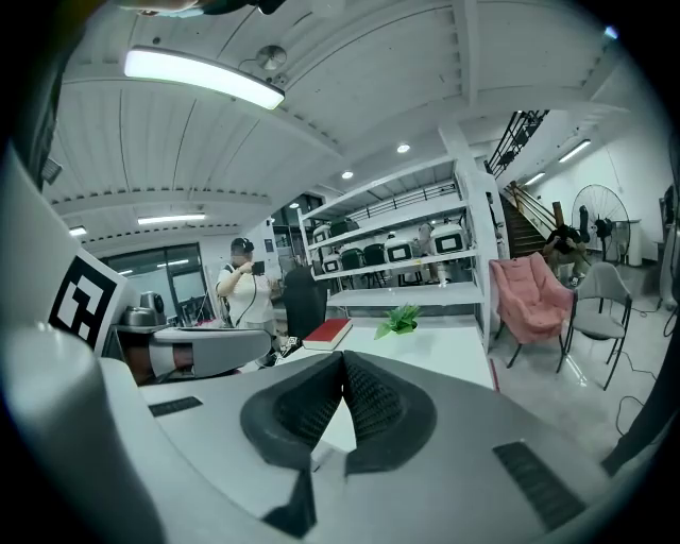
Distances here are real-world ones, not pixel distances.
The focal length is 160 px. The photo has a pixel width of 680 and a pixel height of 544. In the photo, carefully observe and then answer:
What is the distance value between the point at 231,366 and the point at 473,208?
164.7cm

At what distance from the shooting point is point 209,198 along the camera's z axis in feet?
7.117

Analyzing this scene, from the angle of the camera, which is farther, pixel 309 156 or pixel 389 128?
pixel 309 156

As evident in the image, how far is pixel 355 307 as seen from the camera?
2735 mm

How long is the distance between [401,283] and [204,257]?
501.5 cm

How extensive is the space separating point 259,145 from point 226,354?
2.533 m

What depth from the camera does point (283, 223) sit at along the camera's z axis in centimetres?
580.5

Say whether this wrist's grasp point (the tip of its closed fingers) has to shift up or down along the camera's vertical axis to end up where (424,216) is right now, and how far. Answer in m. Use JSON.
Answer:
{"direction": "up", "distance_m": 0.575}

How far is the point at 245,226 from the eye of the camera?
13.729ft

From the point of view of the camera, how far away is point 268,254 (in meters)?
5.046

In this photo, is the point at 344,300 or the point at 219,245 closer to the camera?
the point at 344,300

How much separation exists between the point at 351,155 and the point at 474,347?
8.874ft

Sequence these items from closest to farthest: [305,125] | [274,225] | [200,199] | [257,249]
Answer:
[305,125], [200,199], [257,249], [274,225]

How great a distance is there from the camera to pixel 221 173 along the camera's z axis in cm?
188.4

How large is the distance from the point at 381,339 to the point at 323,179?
9.008 feet

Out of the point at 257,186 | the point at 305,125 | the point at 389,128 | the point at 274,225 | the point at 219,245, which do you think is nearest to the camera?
the point at 305,125

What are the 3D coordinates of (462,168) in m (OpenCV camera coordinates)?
(1.032, -0.903, 1.043)

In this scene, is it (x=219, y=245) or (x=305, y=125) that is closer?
(x=305, y=125)

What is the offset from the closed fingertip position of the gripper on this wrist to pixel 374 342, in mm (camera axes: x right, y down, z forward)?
(155, 270, 599)

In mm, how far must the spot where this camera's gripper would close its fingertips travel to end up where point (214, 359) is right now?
97

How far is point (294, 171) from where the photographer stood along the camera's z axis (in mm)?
2512

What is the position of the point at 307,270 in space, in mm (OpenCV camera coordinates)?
(-295, -24, 1333)

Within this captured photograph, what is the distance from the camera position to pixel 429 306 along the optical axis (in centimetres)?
202.7

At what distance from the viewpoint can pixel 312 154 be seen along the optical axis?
7.163ft

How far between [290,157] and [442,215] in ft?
7.513

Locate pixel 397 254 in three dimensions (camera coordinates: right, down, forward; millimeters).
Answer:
(536, -183, 1506)

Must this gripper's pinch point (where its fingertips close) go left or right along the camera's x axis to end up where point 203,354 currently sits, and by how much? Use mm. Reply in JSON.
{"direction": "left", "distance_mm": 102}
